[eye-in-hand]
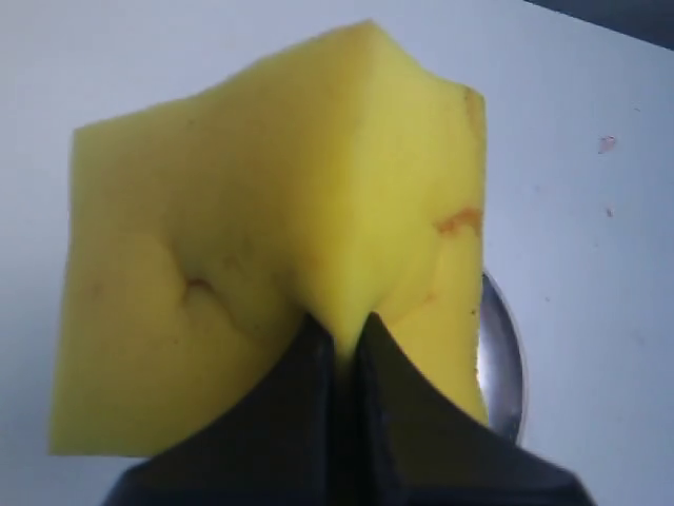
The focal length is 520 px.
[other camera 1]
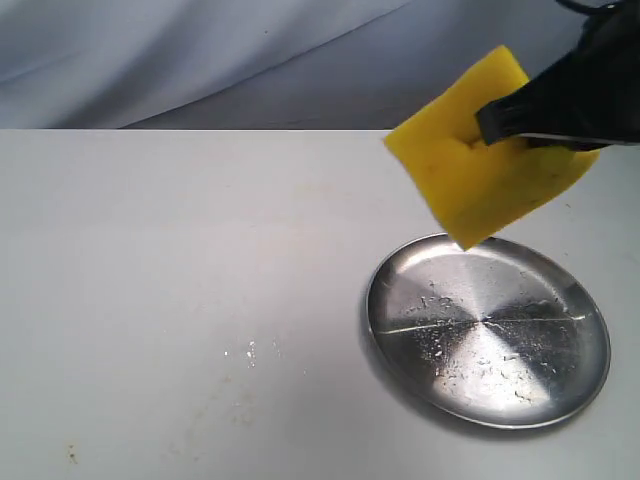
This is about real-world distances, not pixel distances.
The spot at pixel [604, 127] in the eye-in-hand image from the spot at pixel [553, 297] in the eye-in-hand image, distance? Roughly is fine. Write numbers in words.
Seven inches.
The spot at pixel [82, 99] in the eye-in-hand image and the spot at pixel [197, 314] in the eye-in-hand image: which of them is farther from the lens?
The spot at pixel [82, 99] in the eye-in-hand image.
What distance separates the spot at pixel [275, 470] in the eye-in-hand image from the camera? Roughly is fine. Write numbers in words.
Two inches.
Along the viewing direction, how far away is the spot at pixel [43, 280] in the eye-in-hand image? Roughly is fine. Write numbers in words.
Sixteen inches.
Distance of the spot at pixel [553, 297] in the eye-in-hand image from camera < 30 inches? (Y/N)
Y.
